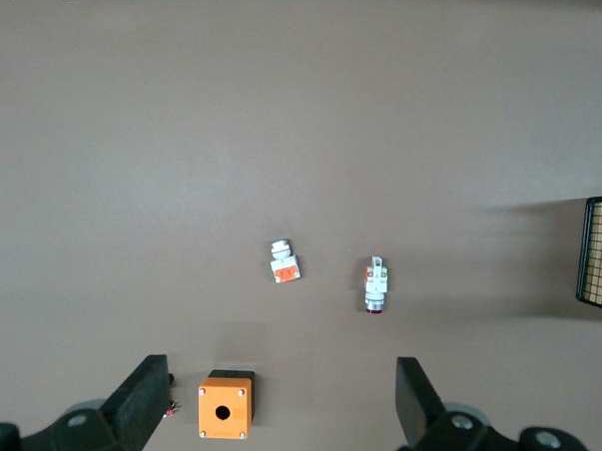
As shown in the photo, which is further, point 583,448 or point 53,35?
point 53,35

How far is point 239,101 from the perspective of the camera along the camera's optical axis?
60.6 cm

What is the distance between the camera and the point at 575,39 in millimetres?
572

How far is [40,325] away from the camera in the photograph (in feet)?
2.081

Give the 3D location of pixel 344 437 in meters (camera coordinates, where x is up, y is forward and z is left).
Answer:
(-0.339, 0.607, -0.070)

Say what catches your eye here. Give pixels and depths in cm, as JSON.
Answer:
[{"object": "red button", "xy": [375, 284], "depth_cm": 55.8}]

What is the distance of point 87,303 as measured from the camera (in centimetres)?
62.9

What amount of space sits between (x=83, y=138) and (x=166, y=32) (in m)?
0.213

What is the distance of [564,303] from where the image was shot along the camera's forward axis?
1.902 ft

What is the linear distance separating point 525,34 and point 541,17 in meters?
0.033

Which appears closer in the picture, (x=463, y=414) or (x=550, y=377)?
(x=463, y=414)

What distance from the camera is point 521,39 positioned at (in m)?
0.577

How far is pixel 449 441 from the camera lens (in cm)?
9.5

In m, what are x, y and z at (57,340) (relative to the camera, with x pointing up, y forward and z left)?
(-0.190, 0.633, 0.400)

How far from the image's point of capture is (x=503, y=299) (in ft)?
1.923

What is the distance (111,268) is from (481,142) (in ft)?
2.017

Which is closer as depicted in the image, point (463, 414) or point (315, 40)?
point (463, 414)

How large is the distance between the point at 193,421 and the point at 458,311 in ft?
1.510
